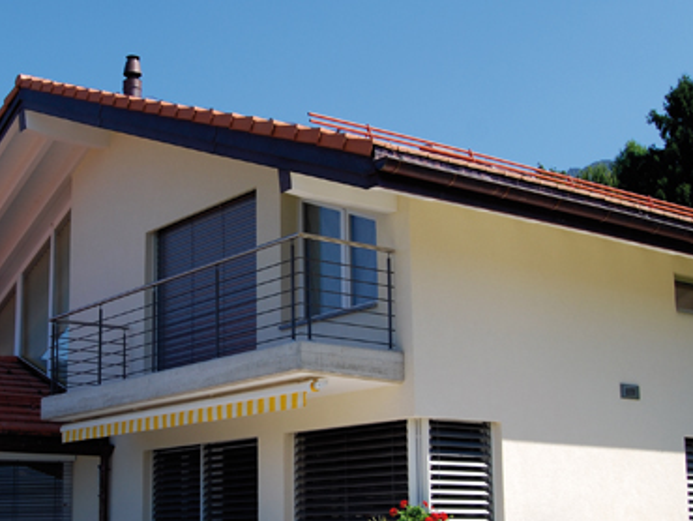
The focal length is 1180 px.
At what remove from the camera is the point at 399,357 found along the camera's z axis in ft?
46.9

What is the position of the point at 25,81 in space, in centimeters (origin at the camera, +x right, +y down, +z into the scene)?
(-533, -298, 1928)

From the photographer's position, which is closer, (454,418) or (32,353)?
(454,418)

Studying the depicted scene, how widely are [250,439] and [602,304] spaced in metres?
5.30

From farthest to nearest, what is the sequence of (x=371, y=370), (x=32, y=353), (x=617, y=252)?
(x=32, y=353)
(x=617, y=252)
(x=371, y=370)

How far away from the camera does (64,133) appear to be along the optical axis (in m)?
20.0

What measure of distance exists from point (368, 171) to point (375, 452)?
4.07 metres

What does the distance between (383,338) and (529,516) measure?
9.50 ft

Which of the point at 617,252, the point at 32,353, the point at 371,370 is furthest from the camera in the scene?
the point at 32,353

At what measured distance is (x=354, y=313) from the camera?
1520 centimetres

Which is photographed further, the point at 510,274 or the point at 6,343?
the point at 6,343

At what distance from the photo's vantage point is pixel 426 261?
1466 cm

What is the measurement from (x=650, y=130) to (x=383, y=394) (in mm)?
29787

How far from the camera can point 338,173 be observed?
13.1 metres

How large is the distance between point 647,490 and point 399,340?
452 cm

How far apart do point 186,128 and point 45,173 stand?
7072 millimetres

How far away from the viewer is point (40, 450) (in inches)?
735

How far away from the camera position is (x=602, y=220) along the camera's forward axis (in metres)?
14.9

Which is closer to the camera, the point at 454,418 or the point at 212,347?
the point at 454,418

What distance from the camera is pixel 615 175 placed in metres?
42.3

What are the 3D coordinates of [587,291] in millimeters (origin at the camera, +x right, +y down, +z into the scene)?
(3261, 430, 16399)

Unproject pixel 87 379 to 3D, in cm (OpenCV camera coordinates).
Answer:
(-440, 202, 1961)

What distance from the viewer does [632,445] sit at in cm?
1638
